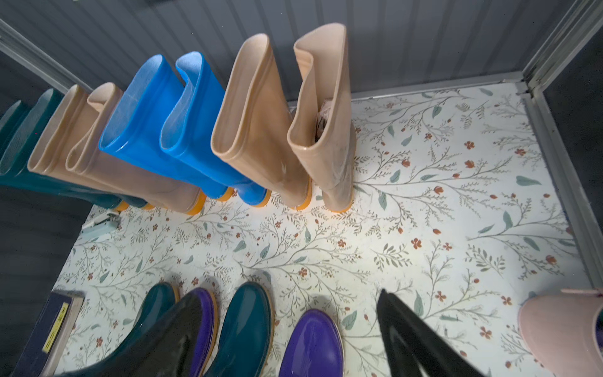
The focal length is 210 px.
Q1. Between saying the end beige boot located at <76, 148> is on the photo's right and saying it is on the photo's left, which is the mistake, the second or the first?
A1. the first

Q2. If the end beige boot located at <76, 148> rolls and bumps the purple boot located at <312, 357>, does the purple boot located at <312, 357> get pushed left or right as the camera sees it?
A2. right

